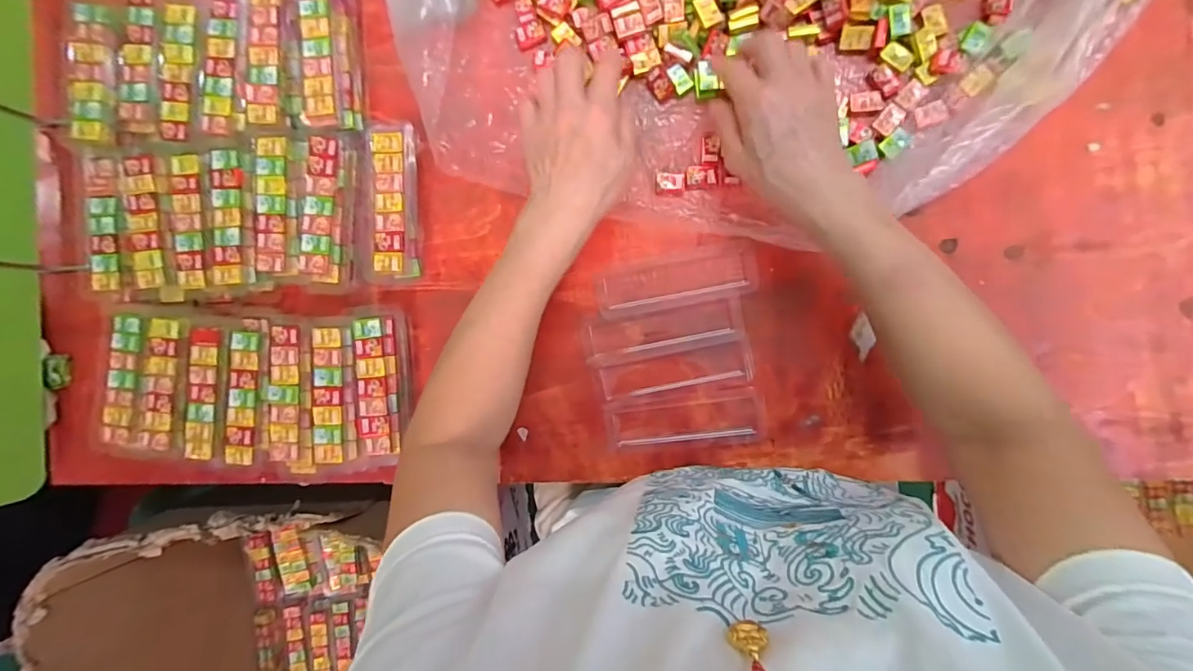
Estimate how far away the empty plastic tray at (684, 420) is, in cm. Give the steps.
Endpoints: (607, 429), (762, 409)
Actual size ≈ 14.0 cm
Size in pixels = √((762 - 607)² + (429 - 409)²) = 156 px
Focal length ≈ 500 px
Distance = focal length × actual size / size in pixels = 500 × 14.0 / 156 = 44.9 cm
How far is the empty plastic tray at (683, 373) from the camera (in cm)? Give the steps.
Endpoints: (599, 378), (751, 357)
Actual size ≈ 13.7 cm
Size in pixels = √((751 - 599)² + (378 - 357)²) = 153 px
Distance = focal length × actual size / size in pixels = 500 × 13.7 / 153 = 44.8 cm
